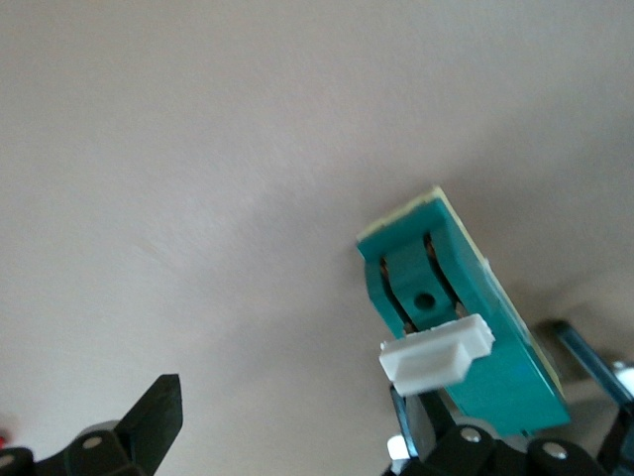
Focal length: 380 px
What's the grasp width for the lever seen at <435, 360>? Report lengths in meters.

That'd be about 0.022 m.

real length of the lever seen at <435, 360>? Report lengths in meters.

Looks like 0.042 m.

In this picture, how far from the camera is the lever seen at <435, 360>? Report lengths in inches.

I'd say 5.4 in.

